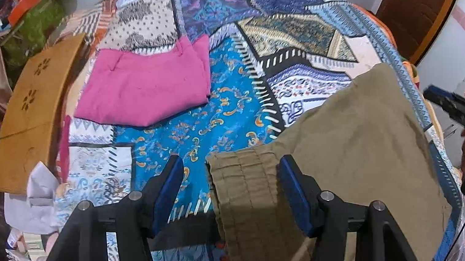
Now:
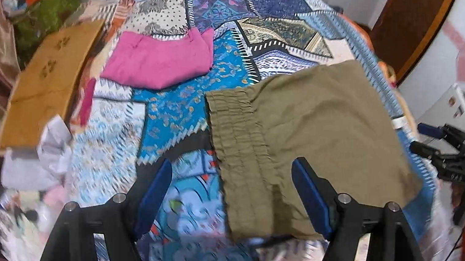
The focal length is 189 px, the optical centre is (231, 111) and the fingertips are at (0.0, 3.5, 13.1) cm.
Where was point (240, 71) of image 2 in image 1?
[250, 101]
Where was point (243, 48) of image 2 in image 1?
[251, 64]
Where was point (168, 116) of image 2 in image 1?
[159, 170]
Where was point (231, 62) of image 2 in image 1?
[236, 87]
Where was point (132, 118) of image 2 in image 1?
[118, 168]
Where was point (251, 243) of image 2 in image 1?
out of view
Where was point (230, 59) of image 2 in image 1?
[235, 81]
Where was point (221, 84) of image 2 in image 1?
[225, 128]
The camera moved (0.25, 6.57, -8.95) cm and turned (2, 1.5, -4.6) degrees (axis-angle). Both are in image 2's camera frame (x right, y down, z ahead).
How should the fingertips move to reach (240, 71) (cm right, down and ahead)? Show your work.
Same point in image 1: (250, 101)
Lens distortion: small
With the camera's turn undone = (250, 101) rotated by (-2, -1.5, 4.6) degrees = (245, 109)
Shift in y = 109 - 71 = 38 px
Pixels from centre = 109 - 111 = -2 px
Depth = (focal length * move down - pixels from centre * move ahead) / shift = (189 * 6.57 - (-2) * (-8.95)) / 38 = (1241.73 - 17.9) / 38 = 1223.83 / 38 = 32.2 cm
Right of the camera ~ 1.4 cm
Down from the camera ~ -6.9 cm
Offset = (right, down, depth) - fingertips = (1.4, -6.9, 32.2) - (0.0, 3.5, 13.1) = (1.4, -10.4, 19.1) cm
Would closing now pinch that exact spot? no
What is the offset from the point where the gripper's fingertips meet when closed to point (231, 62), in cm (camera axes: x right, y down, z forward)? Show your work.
Same point in image 1: (236, 87)
Lens distortion: small
With the camera's turn undone = (236, 87) rotated by (-2, -1.5, 4.6) degrees = (233, 94)
Shift in y = 94 - 62 = 32 px
Pixels from centre = 94 - 111 = -17 px
Depth = (focal length * move down - pixels from centre * move ahead) / shift = (189 * 6.57 - (-17) * (-8.95)) / 32 = (1241.73 - 152.15) / 32 = 1089.58 / 32 = 34.0 cm
Right of the camera = (x - centre x) * depth / focal length = (231 - 231) * 34.0 / 189 = 0.0 cm
Down from the camera = (y - centre y) * depth / focal length = (62 - 111) * 34.0 / 189 = -8.8 cm
Offset = (right, down, depth) - fingertips = (0.0, -8.8, 34.0) - (0.0, 3.5, 13.1) = (0.0, -12.3, 20.9) cm
Would closing now pinch that exact spot? no
